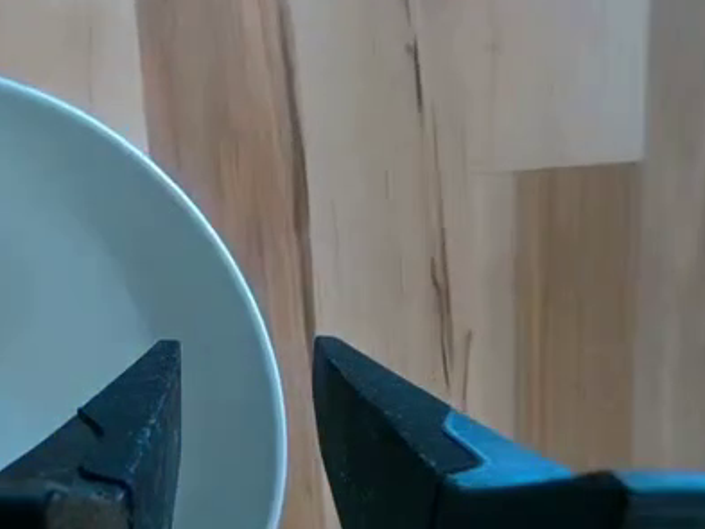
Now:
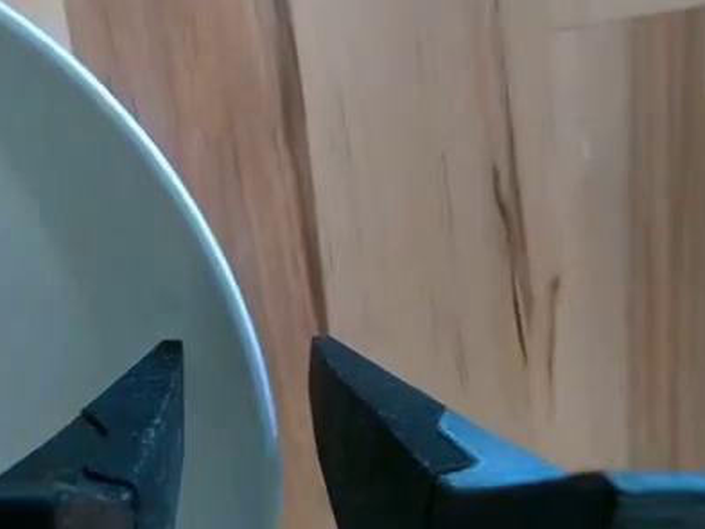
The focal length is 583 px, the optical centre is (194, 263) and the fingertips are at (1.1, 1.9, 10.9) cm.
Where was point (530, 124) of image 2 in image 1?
[455, 232]
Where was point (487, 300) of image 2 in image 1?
[424, 345]
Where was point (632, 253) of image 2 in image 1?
[518, 319]
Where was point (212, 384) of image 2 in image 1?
[233, 393]
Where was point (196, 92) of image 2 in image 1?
[235, 188]
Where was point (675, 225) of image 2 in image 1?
[544, 302]
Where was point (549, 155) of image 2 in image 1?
[467, 252]
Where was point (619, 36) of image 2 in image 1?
[510, 182]
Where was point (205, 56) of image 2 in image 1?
[243, 165]
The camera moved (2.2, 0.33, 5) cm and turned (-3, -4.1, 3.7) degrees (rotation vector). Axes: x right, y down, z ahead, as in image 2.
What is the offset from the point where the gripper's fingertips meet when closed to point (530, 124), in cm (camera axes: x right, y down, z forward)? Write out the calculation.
In image 1: (455, 232)
Lens distortion: small
With the camera's turn undone = (455, 232) rotated by (3, 4.1, -3.7) degrees = (505, 181)
Disparity in y = 181 - 124 = 57 px
Pixels from centre = 181 - 263 = -82 px
Depth = (focal length * move down - pixels from centre * move ahead) / disparity = (583 * 0.33 - (-82) * 5) / 57 = (192.39 - (-410)) / 57 = 602.39 / 57 = 10.6 cm
Right of the camera = (x - centre x) * depth / focal length = (530 - 194) * 10.6 / 583 = 6.1 cm
Down from the camera = (y - centre y) * depth / focal length = (124 - 263) * 10.6 / 583 = -2.5 cm
From the fingertips = (right, down, depth) - fingertips = (6.1, -2.5, 10.6) - (1.1, 1.9, 10.9) = (5.0, -4.4, -0.3) cm
Between the fingers? no
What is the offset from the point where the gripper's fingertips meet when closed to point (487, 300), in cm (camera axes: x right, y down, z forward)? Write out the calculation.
In image 1: (424, 345)
Lens distortion: small, but there's too little parallax to triangulate reliably
Depth ≈ 11.5 cm
Right of the camera = (x - centre x) * depth / focal length = (487 - 194) * 11.5 / 583 = 5.8 cm
Down from the camera = (y - centre y) * depth / focal length = (300 - 263) * 11.5 / 583 = 0.7 cm
From the fingertips = (right, down, depth) - fingertips = (5.8, 0.7, 11.5) - (1.1, 1.9, 10.9) = (4.7, -1.2, 0.6) cm
Between the fingers? maybe
